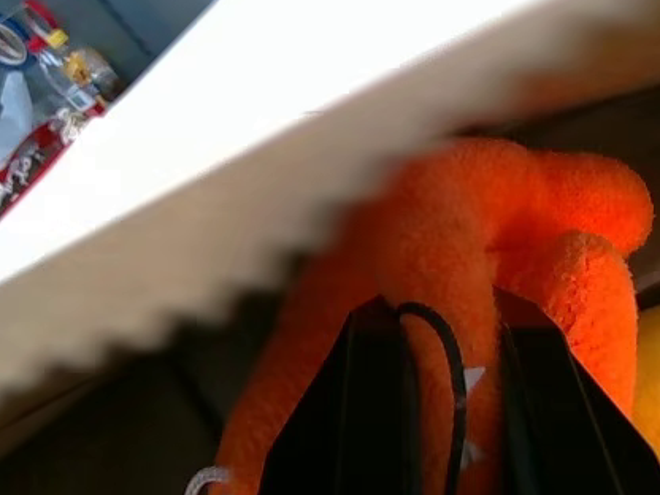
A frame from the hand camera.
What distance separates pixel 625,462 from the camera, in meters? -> approximately 0.06 m
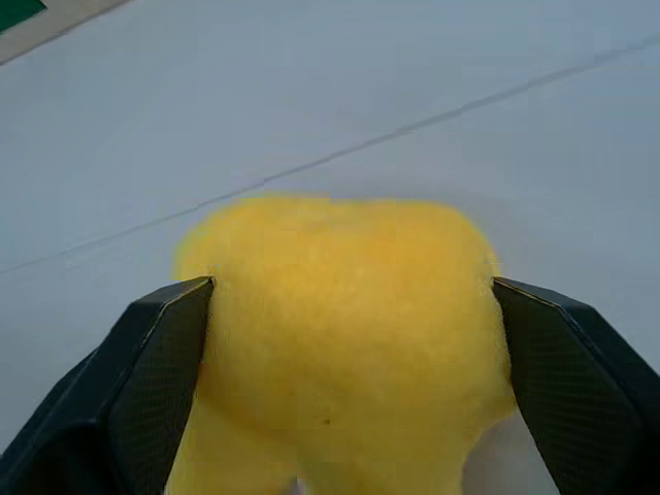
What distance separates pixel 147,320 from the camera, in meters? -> approximately 0.07 m
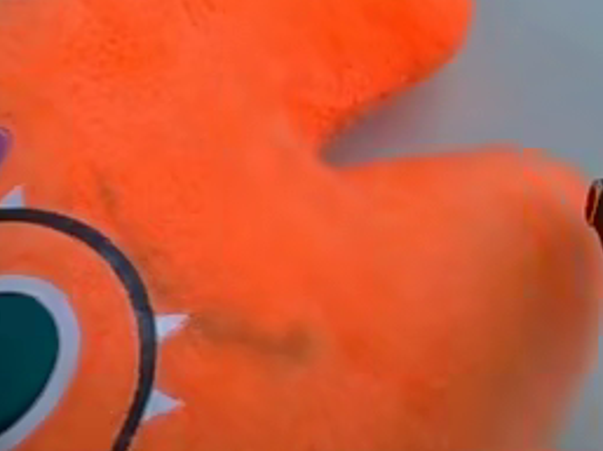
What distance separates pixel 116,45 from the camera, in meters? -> approximately 0.10 m
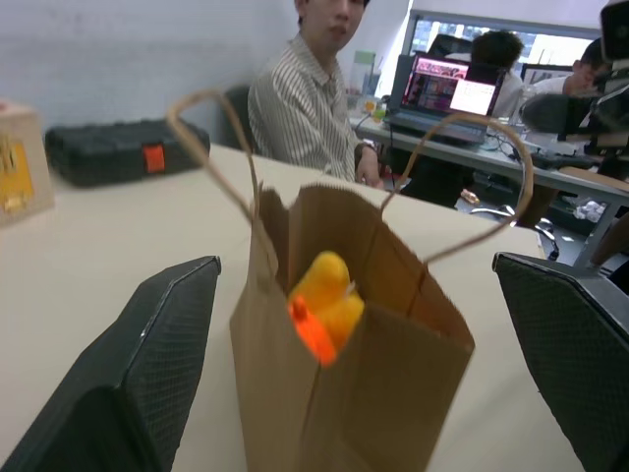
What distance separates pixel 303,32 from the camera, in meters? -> approximately 1.11 m
